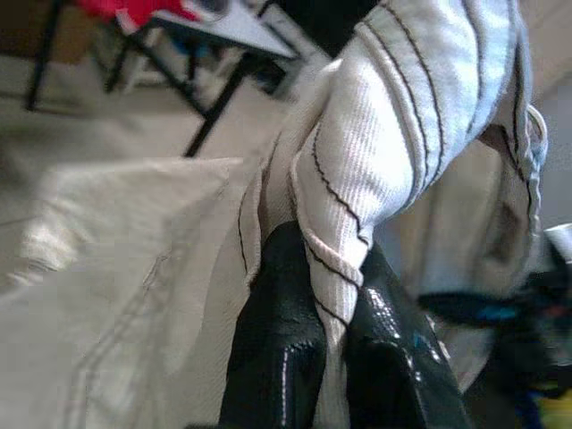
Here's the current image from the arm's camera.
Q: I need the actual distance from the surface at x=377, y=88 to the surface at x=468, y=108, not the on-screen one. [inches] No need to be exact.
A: 1 inch
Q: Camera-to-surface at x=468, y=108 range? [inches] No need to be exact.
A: 3 inches
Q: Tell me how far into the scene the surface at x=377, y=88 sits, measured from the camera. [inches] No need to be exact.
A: 3 inches
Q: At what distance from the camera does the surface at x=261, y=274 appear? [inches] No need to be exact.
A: 3 inches
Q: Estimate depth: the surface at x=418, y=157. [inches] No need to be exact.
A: 3 inches
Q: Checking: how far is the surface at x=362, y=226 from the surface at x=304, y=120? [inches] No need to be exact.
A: 1 inch
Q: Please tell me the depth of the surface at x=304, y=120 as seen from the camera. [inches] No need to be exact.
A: 3 inches
